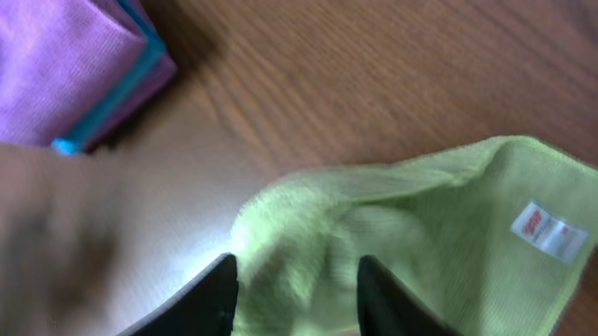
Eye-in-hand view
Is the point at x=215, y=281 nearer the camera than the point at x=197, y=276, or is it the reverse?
The point at x=215, y=281

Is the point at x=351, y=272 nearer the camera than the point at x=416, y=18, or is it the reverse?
The point at x=351, y=272

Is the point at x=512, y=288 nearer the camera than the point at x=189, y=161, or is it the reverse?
The point at x=512, y=288

